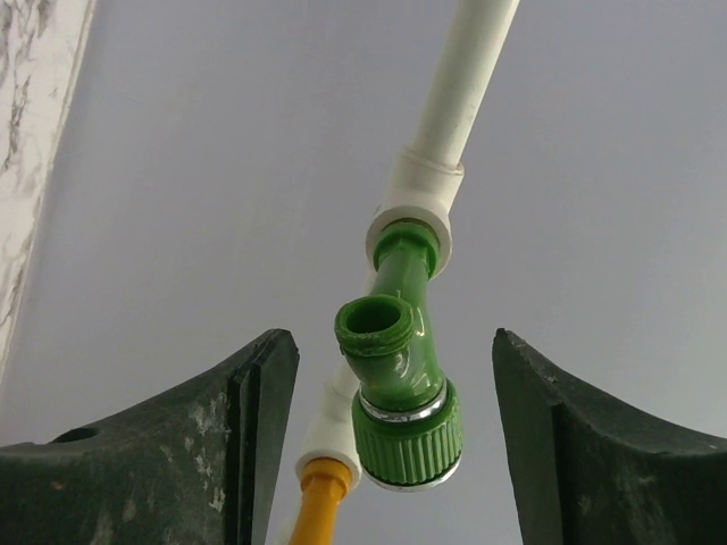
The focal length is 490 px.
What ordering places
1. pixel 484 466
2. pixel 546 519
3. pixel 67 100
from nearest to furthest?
pixel 546 519, pixel 67 100, pixel 484 466

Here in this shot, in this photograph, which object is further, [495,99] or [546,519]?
[495,99]

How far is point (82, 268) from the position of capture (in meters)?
0.656

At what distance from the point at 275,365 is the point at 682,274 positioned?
2.397 ft

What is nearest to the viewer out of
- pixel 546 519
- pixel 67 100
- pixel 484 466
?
pixel 546 519

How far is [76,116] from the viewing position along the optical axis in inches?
25.24

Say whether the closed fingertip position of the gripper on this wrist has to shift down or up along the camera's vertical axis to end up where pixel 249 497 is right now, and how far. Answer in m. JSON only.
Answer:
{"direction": "down", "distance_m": 0.029}

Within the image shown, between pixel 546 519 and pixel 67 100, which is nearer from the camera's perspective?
pixel 546 519

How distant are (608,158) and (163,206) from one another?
601mm

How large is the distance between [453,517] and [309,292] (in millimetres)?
388

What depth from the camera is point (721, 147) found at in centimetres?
65.8

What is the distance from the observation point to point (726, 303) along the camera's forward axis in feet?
2.221

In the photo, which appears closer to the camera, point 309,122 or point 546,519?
point 546,519

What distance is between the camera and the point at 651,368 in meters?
0.686

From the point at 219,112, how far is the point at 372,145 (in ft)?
0.651

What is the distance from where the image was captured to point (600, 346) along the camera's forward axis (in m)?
0.682

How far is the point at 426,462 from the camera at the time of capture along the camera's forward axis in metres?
0.158

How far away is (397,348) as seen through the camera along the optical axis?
0.392ft

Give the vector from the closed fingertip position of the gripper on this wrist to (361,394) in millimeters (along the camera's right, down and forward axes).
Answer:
(-10, 21, 16)

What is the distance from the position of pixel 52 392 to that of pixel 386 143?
539 mm

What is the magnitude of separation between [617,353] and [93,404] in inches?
28.35

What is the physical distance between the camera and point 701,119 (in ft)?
2.155

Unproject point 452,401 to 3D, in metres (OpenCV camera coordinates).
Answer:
(0.030, 0.043, 0.162)

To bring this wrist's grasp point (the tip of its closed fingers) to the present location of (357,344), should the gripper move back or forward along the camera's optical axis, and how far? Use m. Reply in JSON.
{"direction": "back", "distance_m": 0.031}

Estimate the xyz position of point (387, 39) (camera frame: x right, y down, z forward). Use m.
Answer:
(0.033, -0.310, 0.654)

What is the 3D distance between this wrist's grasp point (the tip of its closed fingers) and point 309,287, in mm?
532

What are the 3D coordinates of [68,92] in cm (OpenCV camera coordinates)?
(-35.3, -21.7, 62.6)
